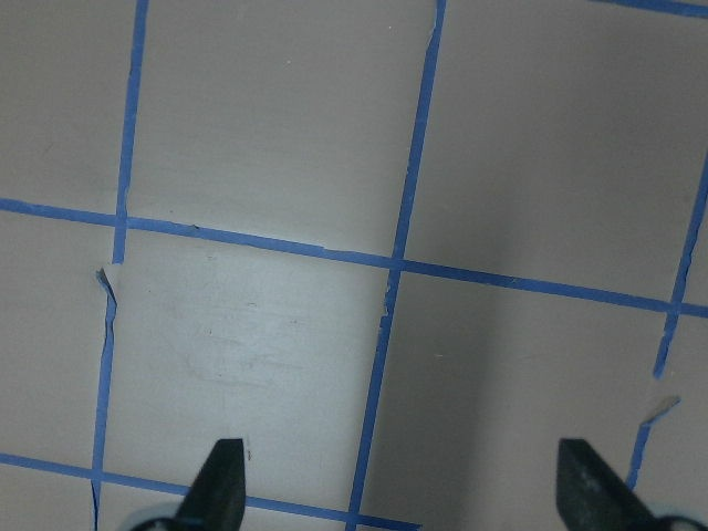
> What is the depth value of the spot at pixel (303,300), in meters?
Looks like 0.45 m.
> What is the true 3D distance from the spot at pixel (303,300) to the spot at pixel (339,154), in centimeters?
Around 13 cm.
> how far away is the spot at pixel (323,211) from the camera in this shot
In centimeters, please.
Depth: 44 cm.
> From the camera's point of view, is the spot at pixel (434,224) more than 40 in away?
No
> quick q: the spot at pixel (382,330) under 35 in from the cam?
Yes
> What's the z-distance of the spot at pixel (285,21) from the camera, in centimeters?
Looks like 42 cm.
